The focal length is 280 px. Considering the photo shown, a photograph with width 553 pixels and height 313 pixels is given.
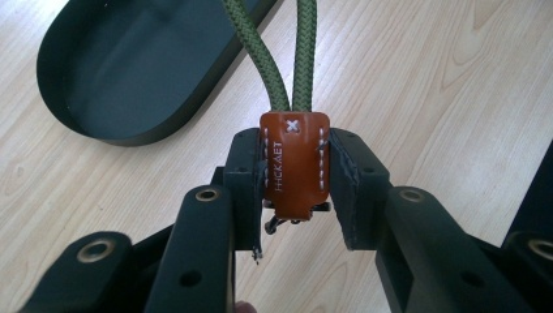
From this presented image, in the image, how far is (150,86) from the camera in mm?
277

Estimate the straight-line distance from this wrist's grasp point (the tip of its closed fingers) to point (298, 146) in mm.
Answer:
12

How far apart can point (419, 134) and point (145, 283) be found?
250 mm

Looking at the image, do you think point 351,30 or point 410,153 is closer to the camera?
point 410,153

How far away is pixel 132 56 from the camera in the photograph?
0.284m

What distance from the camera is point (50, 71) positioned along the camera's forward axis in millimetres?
264

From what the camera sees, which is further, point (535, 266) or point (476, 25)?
point (476, 25)

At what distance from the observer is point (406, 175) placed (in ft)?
0.807

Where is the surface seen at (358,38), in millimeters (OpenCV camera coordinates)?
(78, -114, 272)

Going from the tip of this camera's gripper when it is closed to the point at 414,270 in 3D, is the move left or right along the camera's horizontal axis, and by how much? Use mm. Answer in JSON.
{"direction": "right", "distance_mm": 24}

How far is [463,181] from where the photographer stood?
9.52 inches

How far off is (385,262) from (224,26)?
0.274 meters

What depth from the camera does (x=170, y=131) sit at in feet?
0.848

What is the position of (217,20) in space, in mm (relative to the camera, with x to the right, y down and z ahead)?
(-60, -138, 285)

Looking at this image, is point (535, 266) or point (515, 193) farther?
point (515, 193)

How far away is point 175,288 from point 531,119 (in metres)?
0.319

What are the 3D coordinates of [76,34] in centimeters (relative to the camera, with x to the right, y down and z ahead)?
(-19.9, -12.2, 27.9)

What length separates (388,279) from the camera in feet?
0.244

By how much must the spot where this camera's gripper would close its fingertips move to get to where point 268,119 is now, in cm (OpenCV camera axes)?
(-0.8, -0.8, -1.0)

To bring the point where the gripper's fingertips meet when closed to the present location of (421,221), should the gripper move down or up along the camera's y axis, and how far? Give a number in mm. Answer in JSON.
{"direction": "down", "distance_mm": 20}

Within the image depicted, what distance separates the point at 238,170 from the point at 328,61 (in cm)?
21.9

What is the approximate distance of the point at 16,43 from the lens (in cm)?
29.5

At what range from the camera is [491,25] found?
0.267 m

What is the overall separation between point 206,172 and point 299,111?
0.175 m

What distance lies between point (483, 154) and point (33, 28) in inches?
18.12

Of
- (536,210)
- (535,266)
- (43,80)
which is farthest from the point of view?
(43,80)

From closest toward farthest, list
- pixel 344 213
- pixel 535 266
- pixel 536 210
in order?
1. pixel 535 266
2. pixel 344 213
3. pixel 536 210
